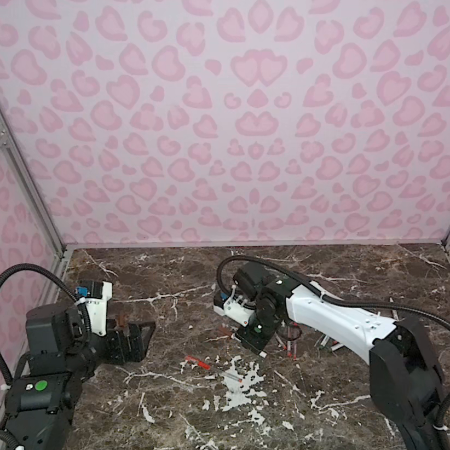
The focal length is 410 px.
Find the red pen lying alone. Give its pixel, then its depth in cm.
(189, 358), 98.7 cm
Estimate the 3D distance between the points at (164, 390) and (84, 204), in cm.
57.7
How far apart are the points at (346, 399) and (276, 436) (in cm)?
18.3
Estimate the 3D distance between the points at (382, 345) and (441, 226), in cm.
83.3
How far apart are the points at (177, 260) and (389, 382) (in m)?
0.777
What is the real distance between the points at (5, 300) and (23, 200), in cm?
27.5
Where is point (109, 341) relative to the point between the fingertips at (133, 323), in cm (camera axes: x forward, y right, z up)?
-10.0, -1.7, -1.9
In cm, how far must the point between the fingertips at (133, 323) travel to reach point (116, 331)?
11.2
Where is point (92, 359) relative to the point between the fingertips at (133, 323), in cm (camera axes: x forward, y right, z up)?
-13.4, -3.3, -4.3
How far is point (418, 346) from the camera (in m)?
0.569
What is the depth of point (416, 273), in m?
1.162
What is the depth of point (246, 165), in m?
1.067
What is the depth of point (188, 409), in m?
0.911
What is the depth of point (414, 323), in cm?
57.5
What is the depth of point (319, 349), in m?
1.000
